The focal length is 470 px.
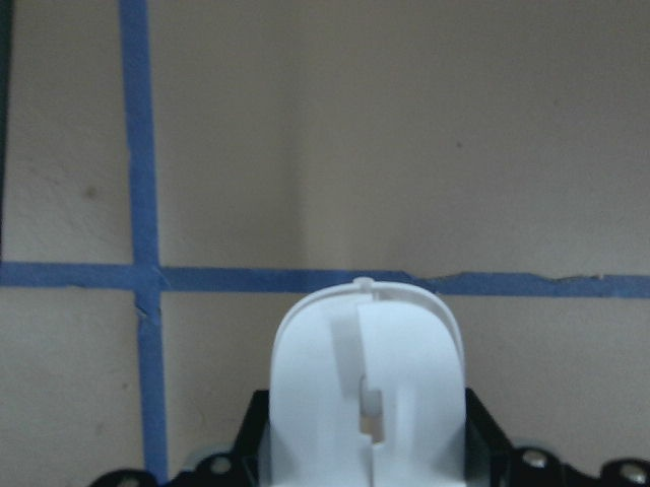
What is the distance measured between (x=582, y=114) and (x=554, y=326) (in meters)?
0.094

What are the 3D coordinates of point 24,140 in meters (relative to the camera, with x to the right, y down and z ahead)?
(-0.123, -0.042, 0.191)

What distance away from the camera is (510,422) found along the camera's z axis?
218 mm

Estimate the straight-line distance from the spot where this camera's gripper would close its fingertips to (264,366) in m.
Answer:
0.061

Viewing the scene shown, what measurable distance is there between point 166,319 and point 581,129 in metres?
0.196

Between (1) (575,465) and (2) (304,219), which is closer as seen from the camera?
(2) (304,219)

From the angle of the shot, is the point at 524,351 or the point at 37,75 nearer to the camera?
the point at 37,75

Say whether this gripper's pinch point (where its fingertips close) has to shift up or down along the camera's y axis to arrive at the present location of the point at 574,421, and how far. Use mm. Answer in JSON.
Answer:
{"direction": "down", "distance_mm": 26}

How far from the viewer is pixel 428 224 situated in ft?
0.664

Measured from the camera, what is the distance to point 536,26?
19.9cm

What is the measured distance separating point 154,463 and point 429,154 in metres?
0.181

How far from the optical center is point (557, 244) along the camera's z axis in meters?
0.208

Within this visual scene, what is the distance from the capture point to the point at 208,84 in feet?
0.626

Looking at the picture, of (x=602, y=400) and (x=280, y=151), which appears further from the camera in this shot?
(x=602, y=400)

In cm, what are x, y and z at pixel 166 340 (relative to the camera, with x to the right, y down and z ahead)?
(-6.8, 4.1, 20.1)

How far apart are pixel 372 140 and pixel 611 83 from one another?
108 mm

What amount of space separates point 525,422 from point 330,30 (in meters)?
0.194

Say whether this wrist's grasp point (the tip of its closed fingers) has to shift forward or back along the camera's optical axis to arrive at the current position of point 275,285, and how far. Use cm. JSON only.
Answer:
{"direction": "forward", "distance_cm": 4.2}

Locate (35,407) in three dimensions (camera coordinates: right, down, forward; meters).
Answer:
(-0.125, 0.070, 0.201)

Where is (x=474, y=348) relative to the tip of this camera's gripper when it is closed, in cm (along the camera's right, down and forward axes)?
(5.4, -1.1, 5.1)

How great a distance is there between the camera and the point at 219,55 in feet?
0.629

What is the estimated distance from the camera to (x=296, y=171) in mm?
196

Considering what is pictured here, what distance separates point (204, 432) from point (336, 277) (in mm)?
90

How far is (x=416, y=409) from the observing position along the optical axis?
12.9 cm

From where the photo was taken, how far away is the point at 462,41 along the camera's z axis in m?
0.198
